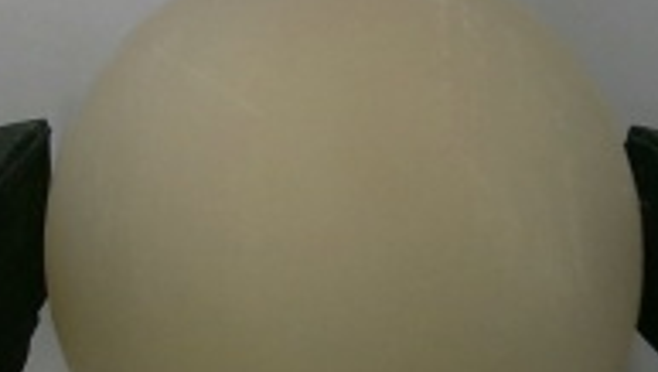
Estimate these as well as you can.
Query: depth from camera for the spot at pixel (x=73, y=213)
A) 3.0 inches
B) 1.6 inches
Result: A
Query: depth from camera for the cream soap ball @ (x=339, y=244)
A) 2.8 inches
B) 5.7 inches
C) 4.0 inches
Result: A
Query: From where this photo was taken, how far away is the spot at pixel (x=526, y=322)?
A) 1.9 inches
B) 2.9 inches
Result: B
Query: Compute the depth of the spot at pixel (x=526, y=35) in camera coordinates.
A) 1.5 inches
B) 3.0 inches
Result: B
Query: Calculate the distance from the spot at pixel (x=526, y=35) to the cream soap ball @ (x=339, y=244).
A) 0.6 inches
B) 1.1 inches
Result: B
Query: Roughly how far is the spot at pixel (x=526, y=192) from the spot at pixel (x=73, y=213) in the actual scene?
A) 1.1 inches
B) 1.8 inches
Result: B
Query: Please verify whether the lens is less than 5 inches from the spot at pixel (x=526, y=192).
A) No
B) Yes
Result: B
